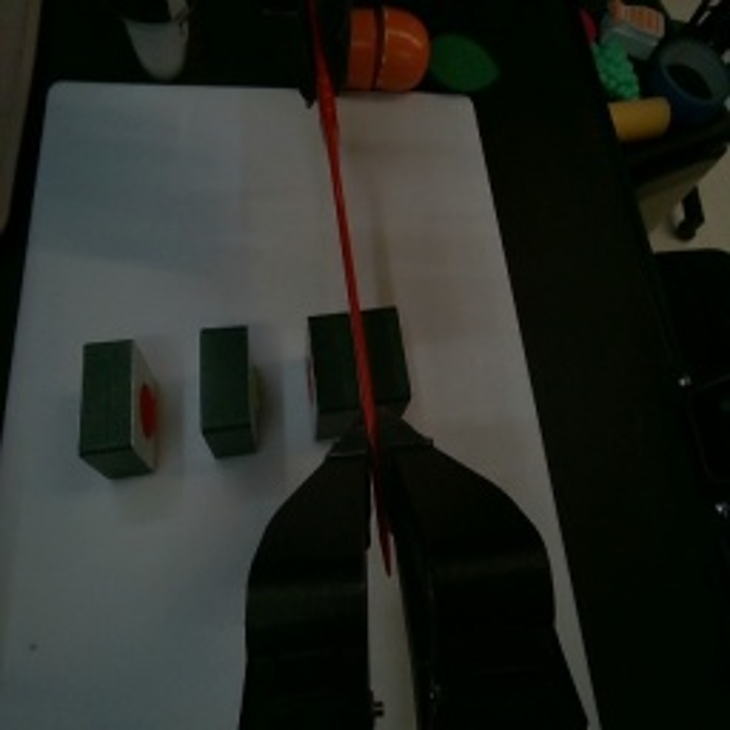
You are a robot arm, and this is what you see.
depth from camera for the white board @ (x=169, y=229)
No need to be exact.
24cm or so.
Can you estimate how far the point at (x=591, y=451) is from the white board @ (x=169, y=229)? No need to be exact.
roughly 24cm
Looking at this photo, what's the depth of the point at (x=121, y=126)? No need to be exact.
Maybe 26cm.
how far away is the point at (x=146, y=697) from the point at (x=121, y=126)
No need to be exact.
It's about 23cm.
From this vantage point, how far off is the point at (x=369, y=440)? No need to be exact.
Maybe 12cm.
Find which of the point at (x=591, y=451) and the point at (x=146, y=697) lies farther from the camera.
That's the point at (x=591, y=451).
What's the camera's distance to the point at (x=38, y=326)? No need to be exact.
Approximately 21cm.
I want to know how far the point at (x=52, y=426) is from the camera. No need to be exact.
I'd estimate 20cm.
